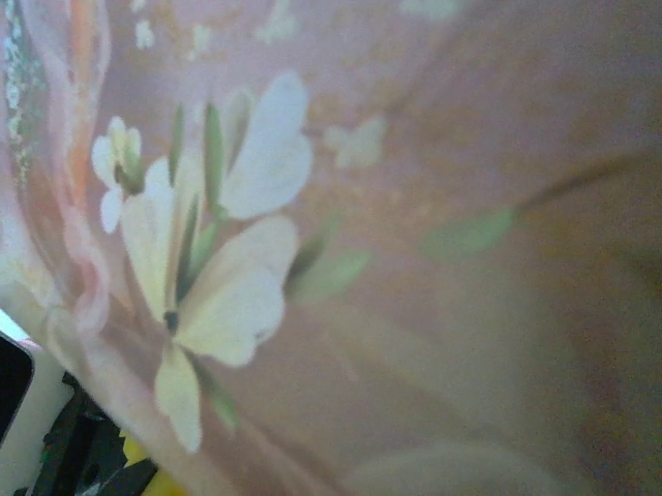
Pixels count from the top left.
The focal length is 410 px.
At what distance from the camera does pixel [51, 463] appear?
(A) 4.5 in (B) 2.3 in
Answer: A
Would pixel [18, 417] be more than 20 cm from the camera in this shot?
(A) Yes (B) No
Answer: B
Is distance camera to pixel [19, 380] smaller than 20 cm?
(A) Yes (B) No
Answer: A
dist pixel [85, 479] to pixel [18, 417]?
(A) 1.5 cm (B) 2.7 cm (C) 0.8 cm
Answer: B
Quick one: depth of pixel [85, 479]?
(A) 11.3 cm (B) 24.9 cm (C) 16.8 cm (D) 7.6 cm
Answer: A
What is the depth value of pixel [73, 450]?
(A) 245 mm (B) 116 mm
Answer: B
